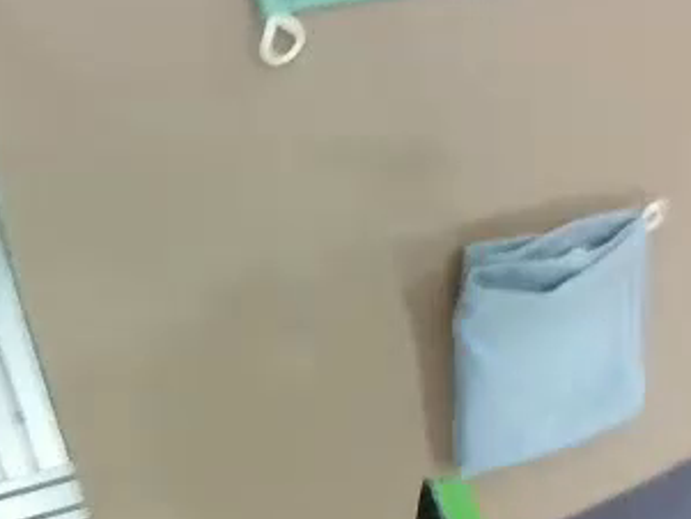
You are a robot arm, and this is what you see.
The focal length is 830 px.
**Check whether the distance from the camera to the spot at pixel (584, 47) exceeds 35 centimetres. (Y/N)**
Y

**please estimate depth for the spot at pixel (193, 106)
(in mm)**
488 millimetres

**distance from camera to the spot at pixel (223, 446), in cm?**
55.2 centimetres

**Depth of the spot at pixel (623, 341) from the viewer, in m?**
0.628 metres

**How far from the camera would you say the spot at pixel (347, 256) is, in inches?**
21.6 inches

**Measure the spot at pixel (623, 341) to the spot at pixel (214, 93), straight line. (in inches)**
14.4 inches

